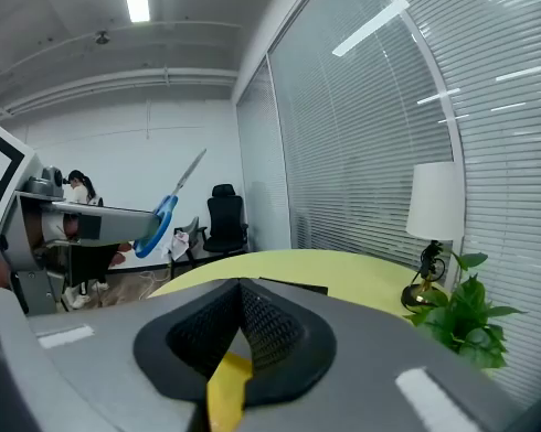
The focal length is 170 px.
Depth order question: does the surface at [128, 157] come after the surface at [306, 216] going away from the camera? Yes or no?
Yes
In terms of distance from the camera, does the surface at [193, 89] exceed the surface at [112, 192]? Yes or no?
Yes
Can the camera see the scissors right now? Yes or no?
Yes
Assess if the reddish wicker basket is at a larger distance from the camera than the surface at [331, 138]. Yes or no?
Not in view
